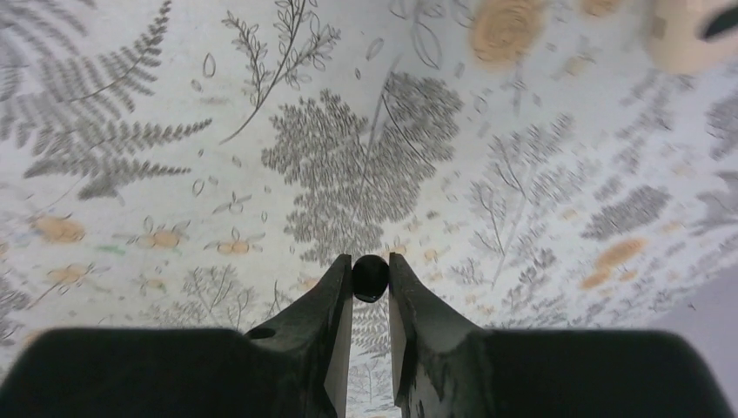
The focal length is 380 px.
Taking 0.3 m as the threshold, is the surface at column 43, row 138 beyond it from the camera? Return a boolean. -> false
Is the surface at column 26, row 30 nearer to the point the photo was taken from than the surface at column 273, row 279? Return a boolean. -> true
What's the camera's distance to the surface at column 483, row 111 (m)? -> 0.171 m
What's the camera's distance to the surface at column 86, row 56 (m)? -> 0.121 m
Is the surface at column 133, row 59 less than 0.2 m away from where the picture was taken? Return a boolean. -> true
How far does the camera sit from the surface at column 386, row 255 (m)? -> 0.242 m
